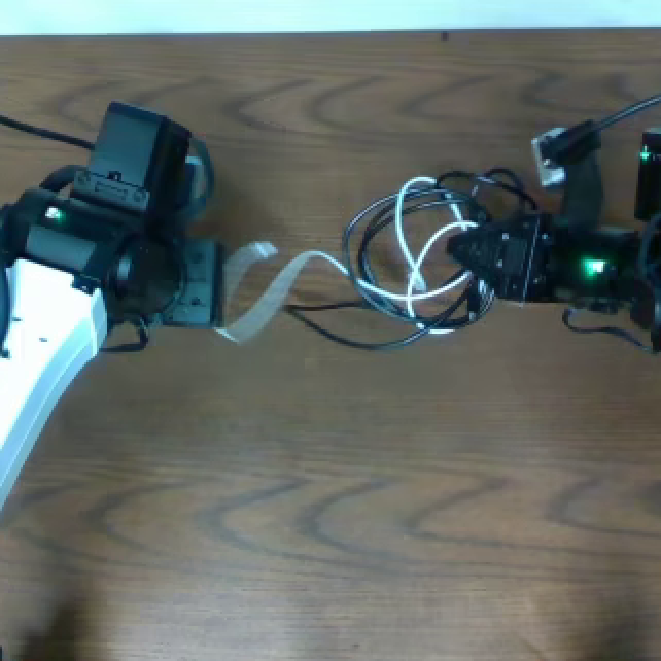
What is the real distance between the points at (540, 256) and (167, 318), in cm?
27.8
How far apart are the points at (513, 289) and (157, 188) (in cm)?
27.6
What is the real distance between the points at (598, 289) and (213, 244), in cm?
28.0
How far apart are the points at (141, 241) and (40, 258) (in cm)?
6.0
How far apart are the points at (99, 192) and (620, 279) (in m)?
0.364
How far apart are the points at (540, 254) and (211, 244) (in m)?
0.242
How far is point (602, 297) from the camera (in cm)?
67.7
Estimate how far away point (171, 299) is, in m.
0.687
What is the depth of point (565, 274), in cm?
68.9
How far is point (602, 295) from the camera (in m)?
0.675
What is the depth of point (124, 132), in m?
0.581
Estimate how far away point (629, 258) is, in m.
0.654
